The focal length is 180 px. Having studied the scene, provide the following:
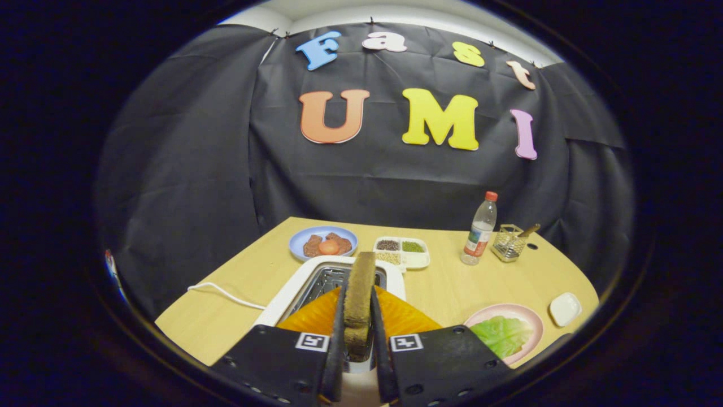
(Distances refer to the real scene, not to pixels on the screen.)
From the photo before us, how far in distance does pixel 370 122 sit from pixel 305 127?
0.293 metres

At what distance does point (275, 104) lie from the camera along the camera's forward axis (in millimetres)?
660

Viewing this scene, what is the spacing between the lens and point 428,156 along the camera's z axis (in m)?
0.728

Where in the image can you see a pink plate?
(534, 317)

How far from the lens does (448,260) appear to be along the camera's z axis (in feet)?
1.539

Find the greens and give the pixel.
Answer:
[499, 334]

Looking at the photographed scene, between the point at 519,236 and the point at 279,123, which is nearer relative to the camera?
the point at 519,236

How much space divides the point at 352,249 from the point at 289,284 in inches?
13.12

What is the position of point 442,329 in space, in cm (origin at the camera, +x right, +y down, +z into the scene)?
(3.6, 6.7, 6.1)

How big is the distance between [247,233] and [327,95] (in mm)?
848

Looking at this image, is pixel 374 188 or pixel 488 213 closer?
pixel 488 213

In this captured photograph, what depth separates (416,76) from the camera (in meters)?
0.612

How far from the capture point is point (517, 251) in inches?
16.49

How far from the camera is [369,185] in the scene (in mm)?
780

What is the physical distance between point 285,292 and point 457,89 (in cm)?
100.7

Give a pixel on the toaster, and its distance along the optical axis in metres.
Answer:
[300, 289], 0.145 metres

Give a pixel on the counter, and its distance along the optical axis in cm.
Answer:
[271, 265], 41.2 cm

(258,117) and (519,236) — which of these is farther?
(258,117)

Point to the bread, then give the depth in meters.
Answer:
[359, 294], 0.105 meters

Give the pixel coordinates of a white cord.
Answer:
[223, 294]

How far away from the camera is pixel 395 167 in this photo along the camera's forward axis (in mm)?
752

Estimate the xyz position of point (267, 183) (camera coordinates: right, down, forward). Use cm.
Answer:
(-48.1, -12.6, 78.2)

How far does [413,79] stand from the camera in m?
0.621
